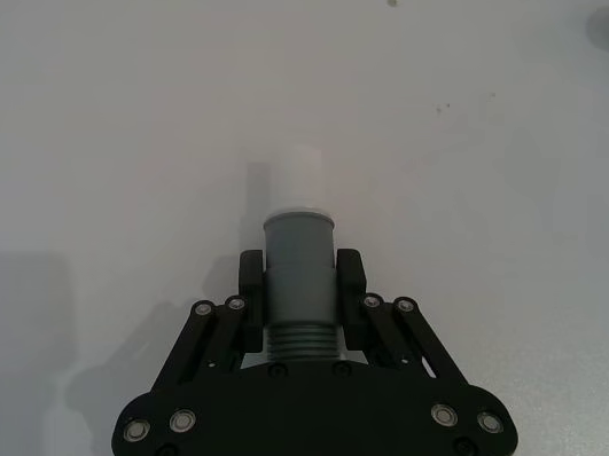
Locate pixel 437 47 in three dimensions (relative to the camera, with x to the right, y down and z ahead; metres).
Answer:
(0.065, -0.088, 0.220)

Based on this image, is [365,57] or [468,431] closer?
[468,431]

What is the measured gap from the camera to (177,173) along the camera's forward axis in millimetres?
193

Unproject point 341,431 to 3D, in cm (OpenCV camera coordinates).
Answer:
(0.8, 4.3, 9.7)

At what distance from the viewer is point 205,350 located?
0.14 meters

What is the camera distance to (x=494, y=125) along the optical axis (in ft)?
0.67

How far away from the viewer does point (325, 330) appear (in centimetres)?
15.2

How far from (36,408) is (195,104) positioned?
13.9 centimetres

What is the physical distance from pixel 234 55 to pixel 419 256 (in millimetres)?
130

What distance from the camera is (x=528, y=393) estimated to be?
164mm

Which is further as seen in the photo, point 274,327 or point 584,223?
point 584,223

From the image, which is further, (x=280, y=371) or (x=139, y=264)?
(x=139, y=264)

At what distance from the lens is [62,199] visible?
0.609 feet

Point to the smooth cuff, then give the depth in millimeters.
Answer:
[297,259], 161 millimeters

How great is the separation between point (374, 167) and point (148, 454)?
0.465 ft

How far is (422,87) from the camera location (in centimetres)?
21.1

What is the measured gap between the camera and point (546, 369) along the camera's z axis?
0.17 metres

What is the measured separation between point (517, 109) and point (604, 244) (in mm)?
69
